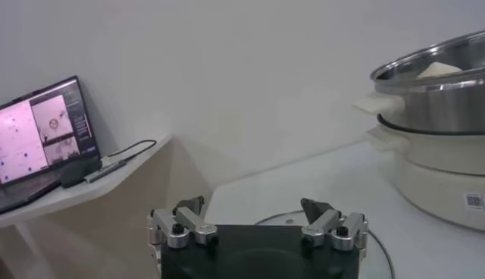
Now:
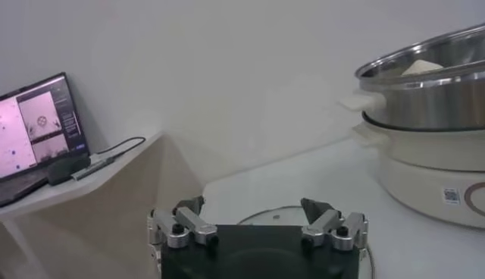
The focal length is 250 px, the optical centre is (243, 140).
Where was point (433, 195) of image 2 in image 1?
[455, 200]
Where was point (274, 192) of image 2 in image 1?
[286, 196]
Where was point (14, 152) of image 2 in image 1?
[26, 155]
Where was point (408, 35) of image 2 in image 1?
[421, 37]
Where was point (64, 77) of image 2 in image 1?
[75, 81]
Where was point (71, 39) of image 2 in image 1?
[83, 42]
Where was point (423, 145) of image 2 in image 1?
[444, 149]
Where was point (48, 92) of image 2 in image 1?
[60, 96]
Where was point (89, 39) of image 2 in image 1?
[101, 42]
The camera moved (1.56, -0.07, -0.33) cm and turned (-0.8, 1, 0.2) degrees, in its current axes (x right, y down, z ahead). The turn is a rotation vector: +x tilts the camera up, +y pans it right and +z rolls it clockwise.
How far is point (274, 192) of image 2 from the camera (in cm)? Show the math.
In image 1: (286, 196)
Lens distortion: small
Corrected for the turn = (286, 196) rotated by (0.8, -1, -0.2) degrees = (282, 192)
Disparity in x = 282 - 274 = 8 px, too small to triangulate
Depth ~ 59.3 cm
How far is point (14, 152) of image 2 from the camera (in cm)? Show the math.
In image 1: (26, 155)
Lens distortion: small
Corrected for the turn = (26, 155) rotated by (0.8, -1, -0.2) degrees = (18, 152)
Disparity in x = 18 - 14 = 4 px, too small to triangulate
Depth ~ 73.1 cm
